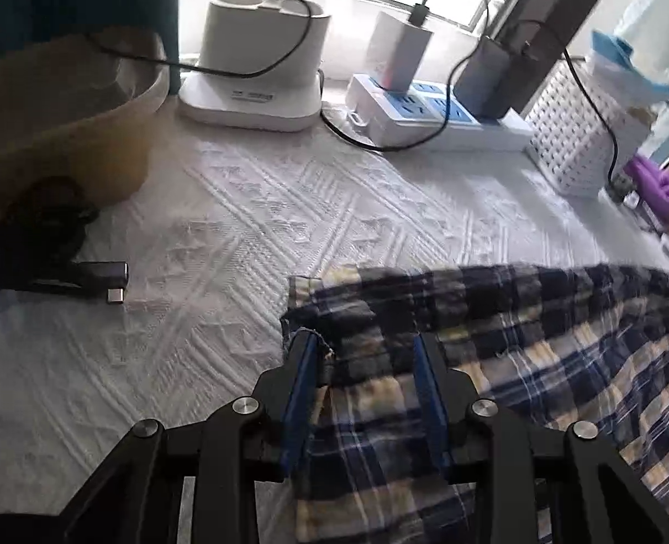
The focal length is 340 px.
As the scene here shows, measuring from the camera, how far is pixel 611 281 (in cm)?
16.9

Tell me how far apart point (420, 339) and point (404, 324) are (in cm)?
2.4

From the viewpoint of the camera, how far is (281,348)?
14.1 cm

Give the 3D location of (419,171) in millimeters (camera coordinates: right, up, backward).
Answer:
(60, 72, -230)

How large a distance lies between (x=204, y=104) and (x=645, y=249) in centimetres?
49.3

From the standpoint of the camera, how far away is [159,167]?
170mm

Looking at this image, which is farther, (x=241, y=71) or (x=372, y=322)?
(x=241, y=71)

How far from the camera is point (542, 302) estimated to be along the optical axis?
0.503 feet

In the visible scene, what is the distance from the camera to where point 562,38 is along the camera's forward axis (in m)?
0.242

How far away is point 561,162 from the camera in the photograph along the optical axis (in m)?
0.263

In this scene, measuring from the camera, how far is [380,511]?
3.95 inches

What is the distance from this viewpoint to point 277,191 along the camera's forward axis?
0.185 meters

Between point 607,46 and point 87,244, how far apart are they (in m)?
0.402

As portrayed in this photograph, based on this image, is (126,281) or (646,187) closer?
(126,281)

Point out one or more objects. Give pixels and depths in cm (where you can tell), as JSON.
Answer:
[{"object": "power strip", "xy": [435, 111], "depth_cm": 23.4}, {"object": "white textured cloth", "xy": [236, 222], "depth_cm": 16.7}, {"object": "tan bowl", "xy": [48, 124]}]

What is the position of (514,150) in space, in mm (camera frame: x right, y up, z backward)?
(179, 122, -289)

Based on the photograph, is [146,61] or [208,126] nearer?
[146,61]

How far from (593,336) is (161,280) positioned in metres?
0.233
